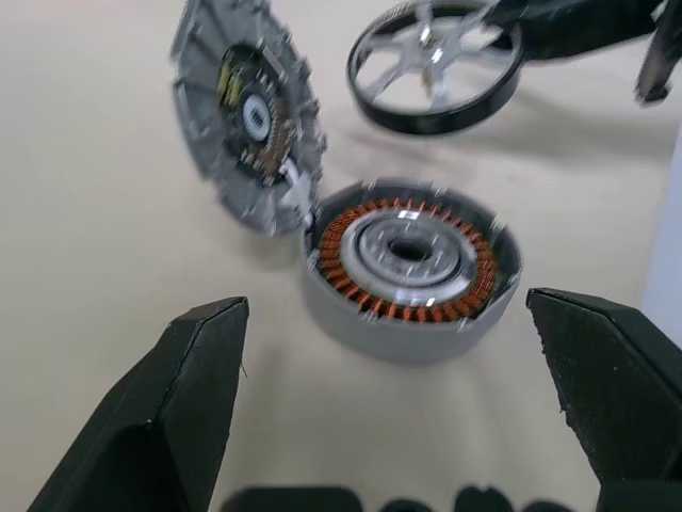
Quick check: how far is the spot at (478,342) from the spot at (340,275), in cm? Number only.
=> 6.2
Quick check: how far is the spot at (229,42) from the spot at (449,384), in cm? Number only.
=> 13.6
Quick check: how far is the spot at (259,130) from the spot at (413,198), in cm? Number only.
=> 7.8
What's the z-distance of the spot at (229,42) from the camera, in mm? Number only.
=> 131
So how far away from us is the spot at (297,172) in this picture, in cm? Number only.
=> 16.3
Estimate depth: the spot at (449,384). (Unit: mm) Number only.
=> 154
